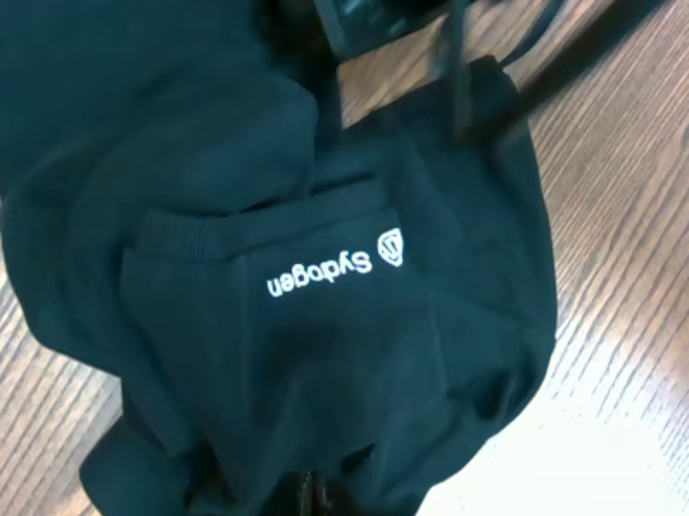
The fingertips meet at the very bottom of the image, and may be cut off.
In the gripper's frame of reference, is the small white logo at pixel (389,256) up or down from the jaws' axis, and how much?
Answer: 3.0 centimetres down
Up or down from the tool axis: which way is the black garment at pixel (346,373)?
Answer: down
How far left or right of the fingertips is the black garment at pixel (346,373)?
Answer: 1.4 centimetres right
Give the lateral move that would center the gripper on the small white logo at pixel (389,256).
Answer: 3.6 centimetres right
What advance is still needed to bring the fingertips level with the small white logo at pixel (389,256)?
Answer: about 18.6 centimetres
